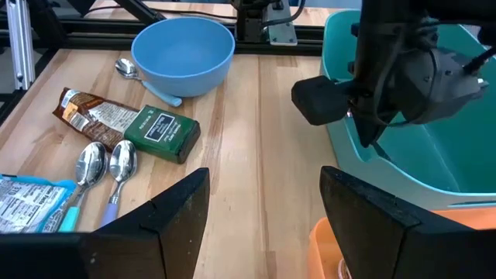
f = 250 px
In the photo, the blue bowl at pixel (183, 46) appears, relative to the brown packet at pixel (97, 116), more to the right.
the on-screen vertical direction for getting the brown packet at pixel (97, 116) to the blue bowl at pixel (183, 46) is up
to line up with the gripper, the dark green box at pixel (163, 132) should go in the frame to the right.
